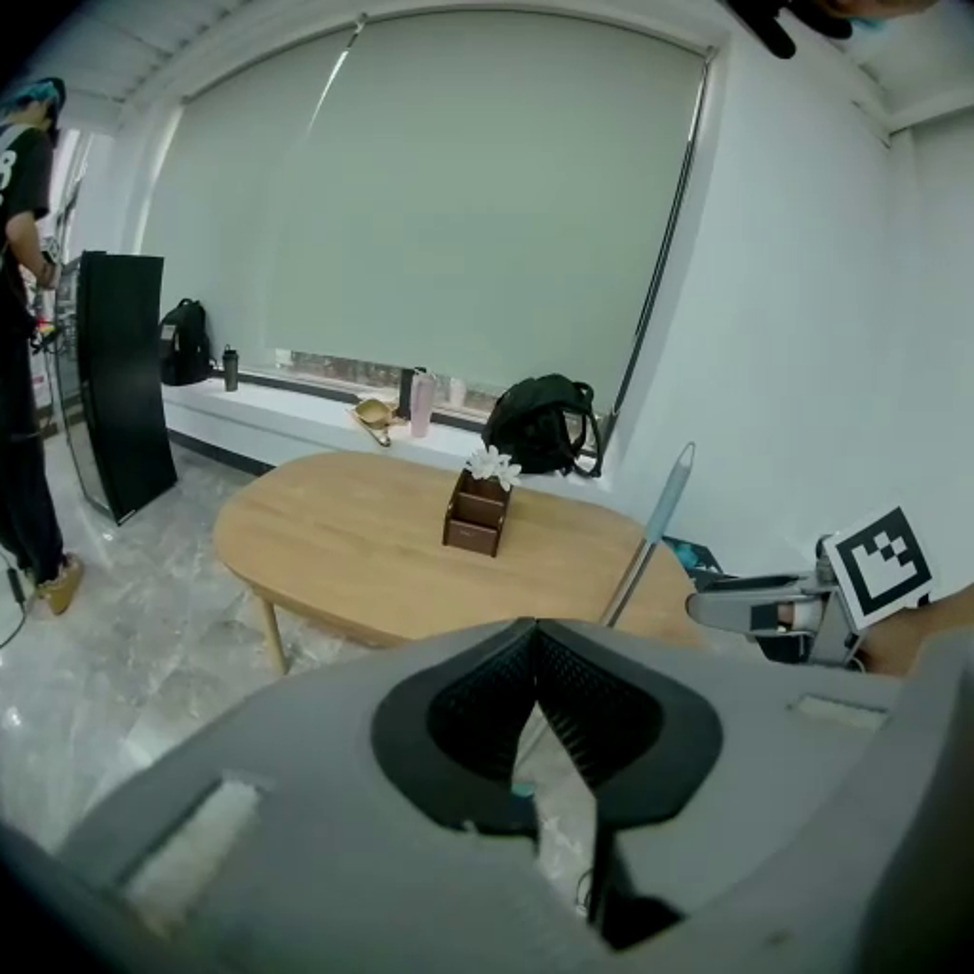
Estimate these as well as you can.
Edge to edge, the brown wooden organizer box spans one hundred two millimetres.
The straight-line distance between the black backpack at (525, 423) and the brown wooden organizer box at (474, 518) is four hundred eighty-six millimetres.
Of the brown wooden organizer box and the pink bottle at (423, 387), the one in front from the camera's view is the brown wooden organizer box.
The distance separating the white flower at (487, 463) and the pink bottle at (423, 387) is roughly six hundred twenty-eight millimetres.
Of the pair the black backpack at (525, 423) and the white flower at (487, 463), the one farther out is the black backpack.
